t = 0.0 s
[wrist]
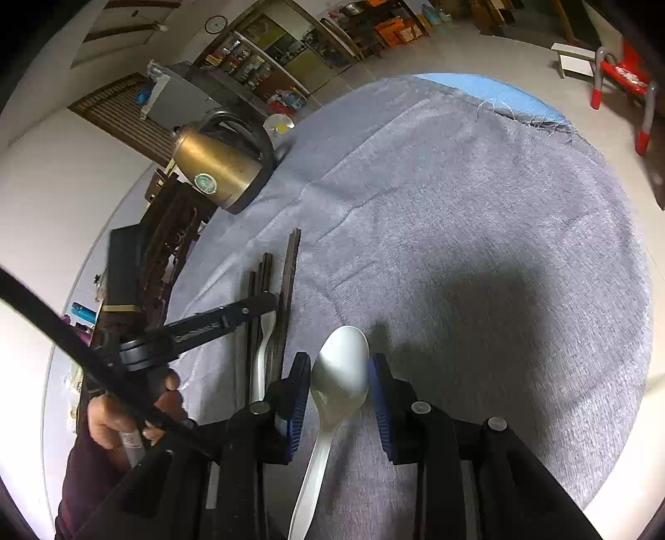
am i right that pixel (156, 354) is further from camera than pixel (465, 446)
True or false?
True
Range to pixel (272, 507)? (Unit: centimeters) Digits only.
16.0
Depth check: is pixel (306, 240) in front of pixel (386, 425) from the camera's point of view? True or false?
False
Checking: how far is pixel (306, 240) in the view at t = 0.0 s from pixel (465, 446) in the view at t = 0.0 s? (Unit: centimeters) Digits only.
24.9
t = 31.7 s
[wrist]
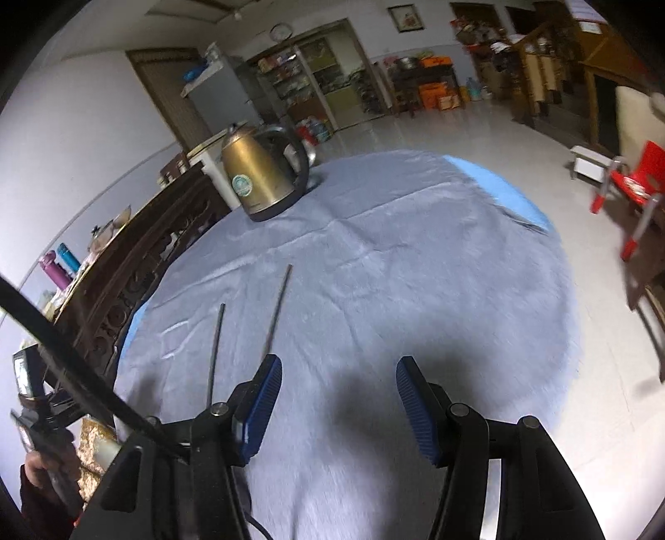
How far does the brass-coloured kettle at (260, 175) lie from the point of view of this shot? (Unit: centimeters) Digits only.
48.8
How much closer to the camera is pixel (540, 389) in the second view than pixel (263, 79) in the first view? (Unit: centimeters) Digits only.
284.0
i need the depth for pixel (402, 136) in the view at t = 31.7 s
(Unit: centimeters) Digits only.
243.4
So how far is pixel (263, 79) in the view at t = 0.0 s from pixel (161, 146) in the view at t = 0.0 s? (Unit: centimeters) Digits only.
230.7
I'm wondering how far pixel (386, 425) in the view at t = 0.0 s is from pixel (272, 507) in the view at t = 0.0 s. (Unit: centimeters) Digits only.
18.2
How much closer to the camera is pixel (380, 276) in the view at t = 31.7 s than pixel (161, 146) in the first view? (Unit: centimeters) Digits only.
164.0
